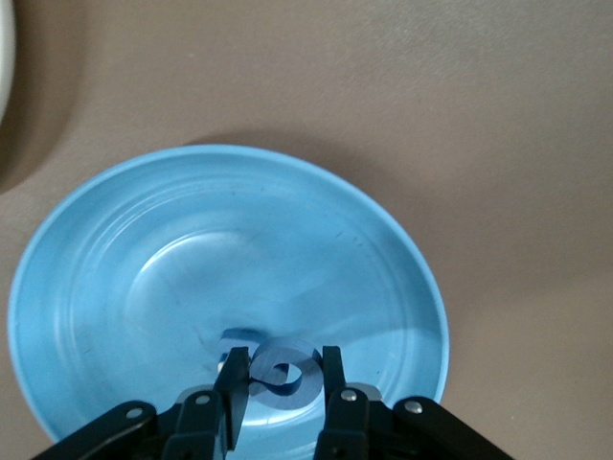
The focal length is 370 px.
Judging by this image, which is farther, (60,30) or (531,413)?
(531,413)

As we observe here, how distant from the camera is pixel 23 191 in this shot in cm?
17.4

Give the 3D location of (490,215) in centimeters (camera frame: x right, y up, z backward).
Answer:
(8.6, 0.8, -17.4)

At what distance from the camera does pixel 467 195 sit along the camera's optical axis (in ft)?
0.562

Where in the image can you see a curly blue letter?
[292, 376]

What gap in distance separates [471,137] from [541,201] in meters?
0.047

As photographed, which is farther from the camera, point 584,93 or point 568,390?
point 568,390

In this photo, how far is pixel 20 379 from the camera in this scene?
17.0cm

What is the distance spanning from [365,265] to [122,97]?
0.132 m

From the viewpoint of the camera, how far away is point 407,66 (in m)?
0.155

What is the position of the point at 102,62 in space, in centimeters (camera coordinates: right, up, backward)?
(-8.8, 7.2, -15.6)

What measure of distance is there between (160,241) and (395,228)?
10.7 cm

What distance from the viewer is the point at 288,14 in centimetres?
15.0

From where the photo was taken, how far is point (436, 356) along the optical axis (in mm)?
168

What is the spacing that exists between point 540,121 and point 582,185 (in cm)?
3.8

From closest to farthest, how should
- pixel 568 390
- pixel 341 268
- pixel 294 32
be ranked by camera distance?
pixel 294 32, pixel 341 268, pixel 568 390

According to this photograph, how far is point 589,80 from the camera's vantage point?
0.156m

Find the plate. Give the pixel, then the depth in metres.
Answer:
[191, 240], 0.174 metres

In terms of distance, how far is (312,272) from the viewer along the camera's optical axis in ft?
0.583
